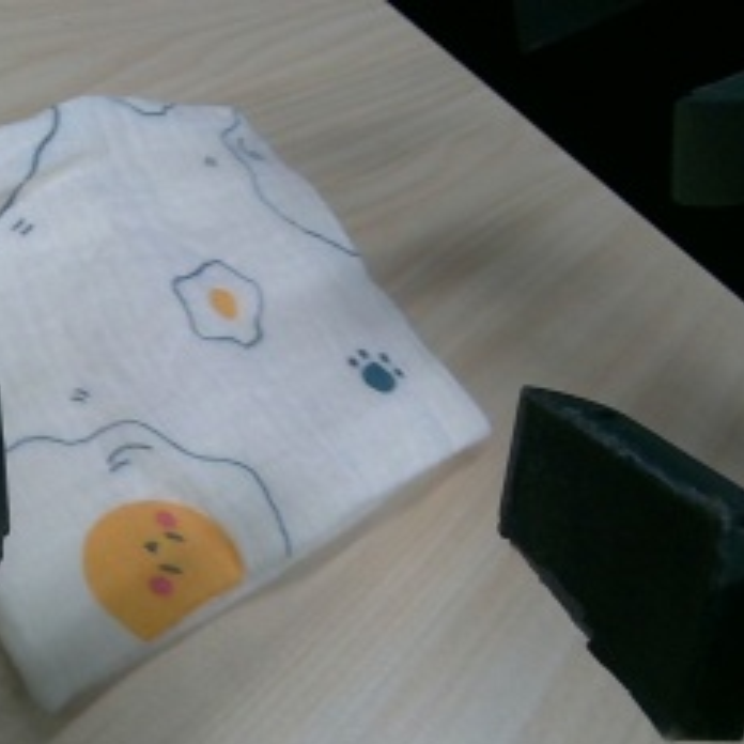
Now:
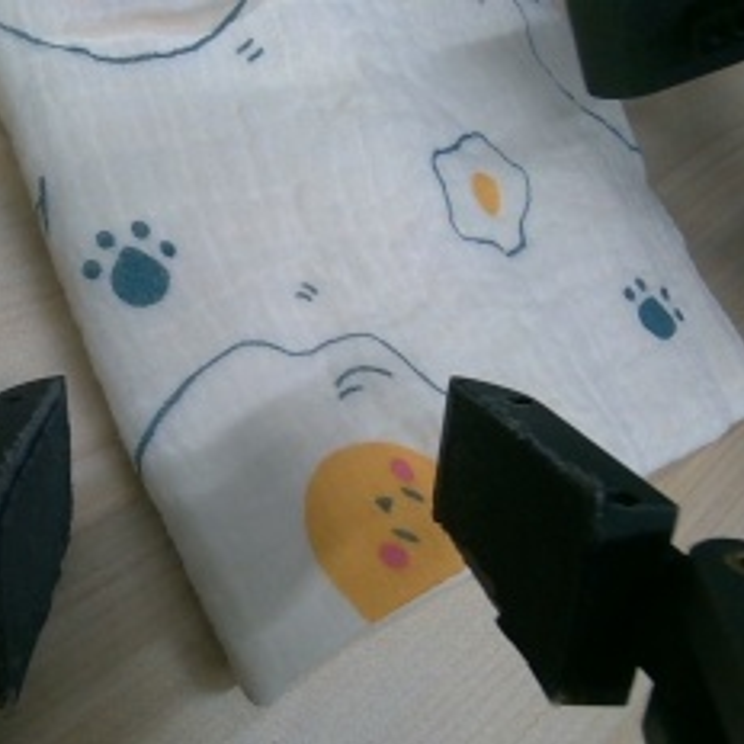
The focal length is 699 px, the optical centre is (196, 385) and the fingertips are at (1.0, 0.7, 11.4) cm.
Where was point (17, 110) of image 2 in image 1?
out of view
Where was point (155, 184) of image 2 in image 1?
out of view
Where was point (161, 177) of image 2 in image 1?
out of view
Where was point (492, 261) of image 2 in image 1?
[229, 353]
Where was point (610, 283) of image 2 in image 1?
[336, 356]
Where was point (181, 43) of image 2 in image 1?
out of view
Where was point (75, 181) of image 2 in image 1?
out of view
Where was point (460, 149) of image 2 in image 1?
[200, 274]
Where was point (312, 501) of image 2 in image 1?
[90, 550]
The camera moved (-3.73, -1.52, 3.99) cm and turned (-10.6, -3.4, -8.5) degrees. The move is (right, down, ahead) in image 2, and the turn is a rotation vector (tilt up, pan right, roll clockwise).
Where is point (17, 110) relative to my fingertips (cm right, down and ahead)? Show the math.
Match in image 1: out of view, so can't triangulate
Depth by eye ≈ 12.1 cm
Right of the camera = (x - centre x) × depth / focal length = (17 - 196) × 12.1 / 699 = -3.1 cm
Down from the camera = (y - centre y) × depth / focal length = (110 - 385) × 12.1 / 699 = -4.8 cm
Offset = (right, down, depth) - fingertips = (-3.1, -4.8, 12.1) - (1.0, 0.7, 11.4) = (-4.1, -5.5, 0.7) cm
Would closing now pinch that exact spot? no
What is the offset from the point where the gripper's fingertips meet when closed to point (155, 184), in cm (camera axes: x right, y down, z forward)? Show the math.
Match in image 1: out of view, so can't triangulate
Depth by eye ≈ 12.4 cm
Right of the camera = (x - centre x) × depth / focal length = (155 - 196) × 12.4 / 699 = -0.7 cm
Down from the camera = (y - centre y) × depth / focal length = (184 - 385) × 12.4 / 699 = -3.6 cm
Offset = (right, down, depth) - fingertips = (-0.7, -3.6, 12.4) - (1.0, 0.7, 11.4) = (-1.7, -4.3, 1.0) cm
Would closing now pinch that exact spot? no
